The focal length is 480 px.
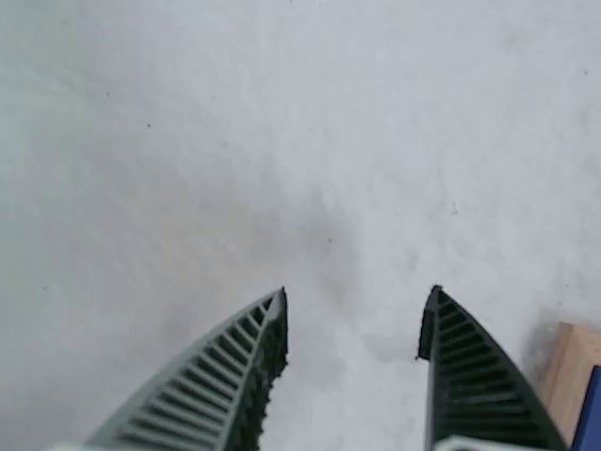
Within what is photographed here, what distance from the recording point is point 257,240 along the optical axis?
0.148 meters

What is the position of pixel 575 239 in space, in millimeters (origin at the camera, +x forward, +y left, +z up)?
(148, -84, -4)

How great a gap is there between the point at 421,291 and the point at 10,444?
0.131 metres

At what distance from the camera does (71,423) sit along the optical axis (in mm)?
147

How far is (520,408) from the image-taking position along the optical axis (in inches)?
3.43

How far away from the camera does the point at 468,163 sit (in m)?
0.148

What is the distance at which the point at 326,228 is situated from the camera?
0.485ft

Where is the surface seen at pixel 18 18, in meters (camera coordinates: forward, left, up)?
(0.150, 0.087, 0.064)

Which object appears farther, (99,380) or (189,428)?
(99,380)

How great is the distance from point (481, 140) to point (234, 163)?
0.076m

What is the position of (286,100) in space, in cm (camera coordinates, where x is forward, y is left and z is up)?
(14.9, 0.4, 3.8)

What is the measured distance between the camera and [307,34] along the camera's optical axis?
0.489 feet

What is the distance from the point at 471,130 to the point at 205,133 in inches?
3.22

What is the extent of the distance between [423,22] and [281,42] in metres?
0.044

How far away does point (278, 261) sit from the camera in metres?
0.148

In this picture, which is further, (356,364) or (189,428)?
(356,364)

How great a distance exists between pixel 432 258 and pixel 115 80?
111mm

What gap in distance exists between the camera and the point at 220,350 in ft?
0.349

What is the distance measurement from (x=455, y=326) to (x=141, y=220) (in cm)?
9.5

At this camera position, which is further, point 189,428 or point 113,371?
point 113,371

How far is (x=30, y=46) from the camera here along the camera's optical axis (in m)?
0.149
